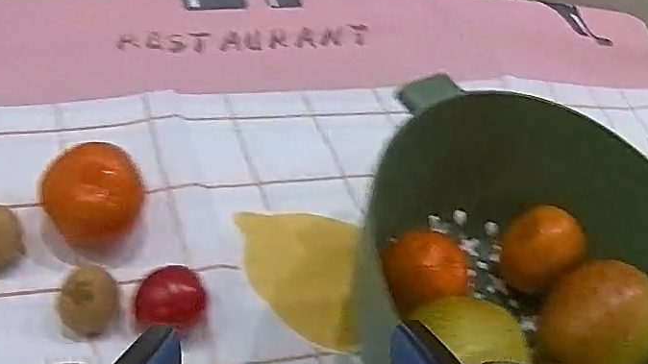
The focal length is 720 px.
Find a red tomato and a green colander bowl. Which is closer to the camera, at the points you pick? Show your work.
Red tomato: pixel (172, 297), depth ≈ 29.0 cm
Green colander bowl: pixel (532, 161), depth ≈ 35.9 cm
Comparison: 29.0 < 35.9
Answer: red tomato
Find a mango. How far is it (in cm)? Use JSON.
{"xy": [604, 325], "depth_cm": 30.2}
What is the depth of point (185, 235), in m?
0.34
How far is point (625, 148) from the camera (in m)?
0.34
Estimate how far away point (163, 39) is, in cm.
43.6
